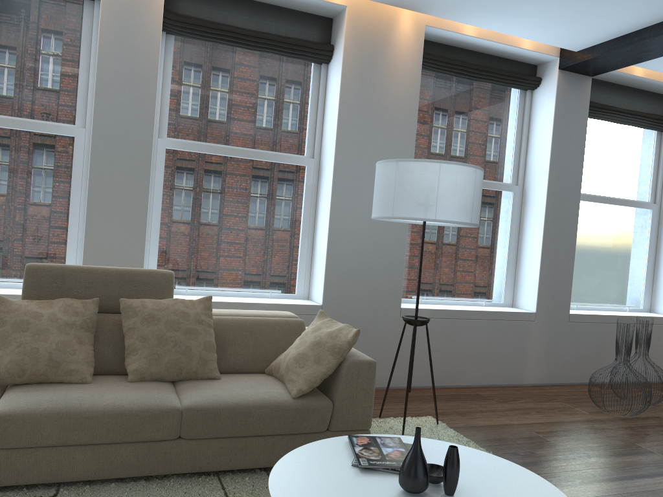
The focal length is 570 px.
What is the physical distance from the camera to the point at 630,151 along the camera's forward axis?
6.06m

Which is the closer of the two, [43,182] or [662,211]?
[43,182]

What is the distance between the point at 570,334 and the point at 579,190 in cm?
135

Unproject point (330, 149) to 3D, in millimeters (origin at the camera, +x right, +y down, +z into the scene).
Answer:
(-8, -789, 4557)

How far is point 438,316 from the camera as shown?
488 cm

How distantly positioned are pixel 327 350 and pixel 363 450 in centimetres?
92

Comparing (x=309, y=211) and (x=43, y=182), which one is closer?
(x=43, y=182)

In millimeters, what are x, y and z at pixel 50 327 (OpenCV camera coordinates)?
(-1410, 397, 2878)

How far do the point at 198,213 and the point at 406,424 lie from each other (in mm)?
2188

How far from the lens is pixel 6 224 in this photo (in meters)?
3.98

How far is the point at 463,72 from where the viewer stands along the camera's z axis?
5.12 m

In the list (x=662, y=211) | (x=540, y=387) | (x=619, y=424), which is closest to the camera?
(x=619, y=424)

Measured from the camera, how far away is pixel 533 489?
78.8 inches

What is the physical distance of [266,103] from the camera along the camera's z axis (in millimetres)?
4628

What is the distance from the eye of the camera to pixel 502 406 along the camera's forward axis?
451cm

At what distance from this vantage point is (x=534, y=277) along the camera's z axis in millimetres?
5301

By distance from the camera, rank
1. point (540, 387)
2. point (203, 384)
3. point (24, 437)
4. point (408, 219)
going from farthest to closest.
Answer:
point (540, 387)
point (408, 219)
point (203, 384)
point (24, 437)

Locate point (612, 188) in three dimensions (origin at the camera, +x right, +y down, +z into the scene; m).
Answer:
(2.93, -0.62, 5.99)

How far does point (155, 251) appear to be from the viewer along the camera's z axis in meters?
4.34

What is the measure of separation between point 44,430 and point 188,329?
2.82 feet

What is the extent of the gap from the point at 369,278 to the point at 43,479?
9.01 ft

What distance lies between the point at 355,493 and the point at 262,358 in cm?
160
